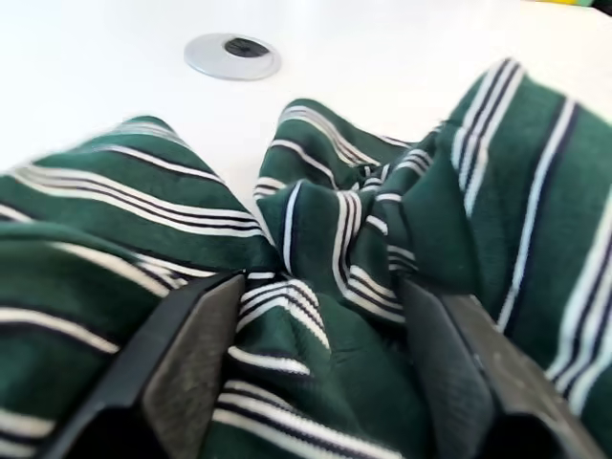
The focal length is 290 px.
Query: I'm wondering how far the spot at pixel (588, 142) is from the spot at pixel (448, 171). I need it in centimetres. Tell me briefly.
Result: Going straight from the spot at pixel (448, 171) to the spot at pixel (588, 142) covers 3.4 centimetres.
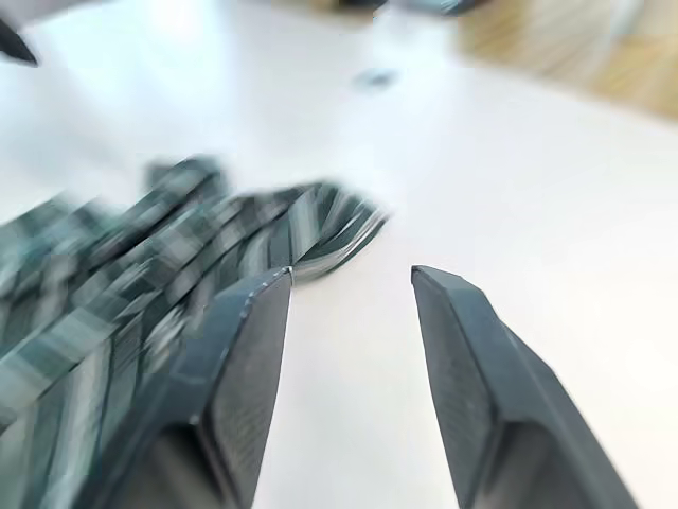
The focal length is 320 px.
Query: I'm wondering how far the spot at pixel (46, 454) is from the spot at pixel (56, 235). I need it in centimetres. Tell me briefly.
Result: Going straight from the spot at pixel (56, 235) to the spot at pixel (46, 454) covers 17.6 centimetres.
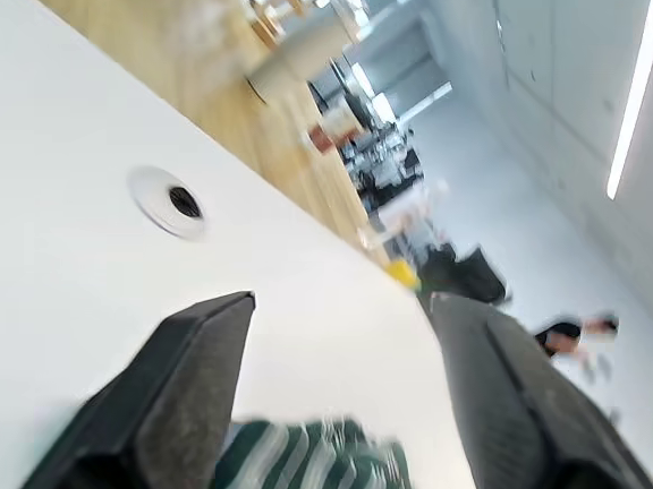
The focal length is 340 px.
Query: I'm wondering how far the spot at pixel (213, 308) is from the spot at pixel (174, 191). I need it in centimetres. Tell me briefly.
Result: Going straight from the spot at pixel (174, 191) to the spot at pixel (213, 308) covers 22.4 centimetres.
